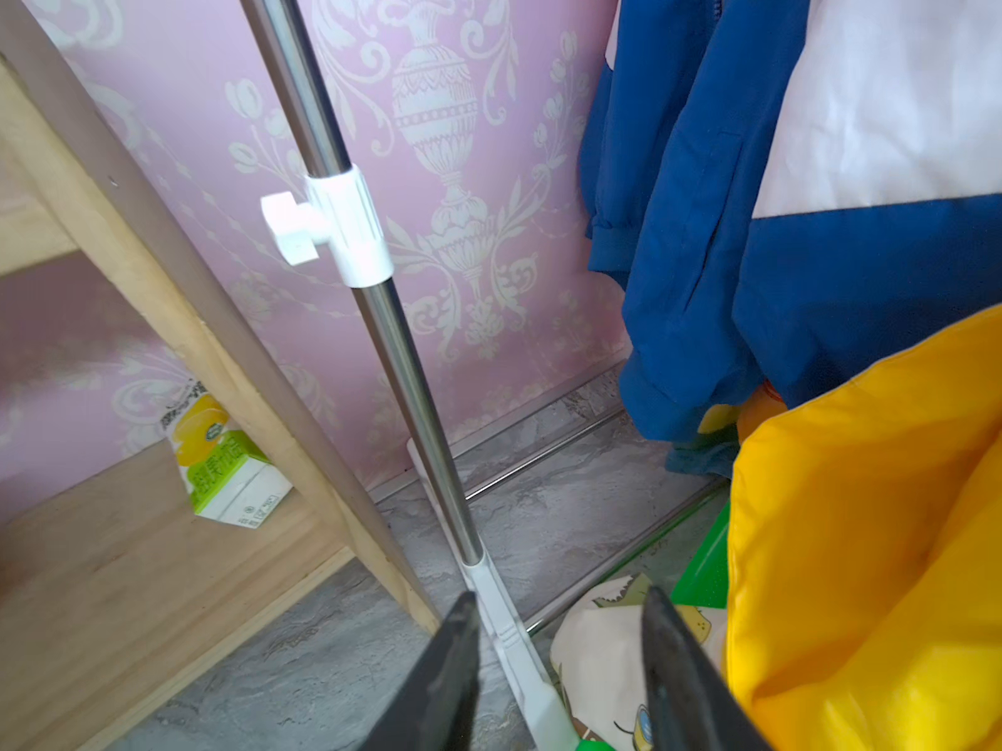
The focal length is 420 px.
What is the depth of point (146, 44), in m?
0.273
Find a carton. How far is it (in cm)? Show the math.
Position in the image: (225, 462)
Edges: (175, 423), (264, 521)
Span in pixels = √((264 - 175)² + (521 - 423)²) = 132 px
Actual span ≈ 9.1 cm
Distance from the camera = focal length · actual span / span in pixels = 420 · 9.1 / 132 = 29.0 cm
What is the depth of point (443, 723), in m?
0.063
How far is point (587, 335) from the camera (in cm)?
68.0
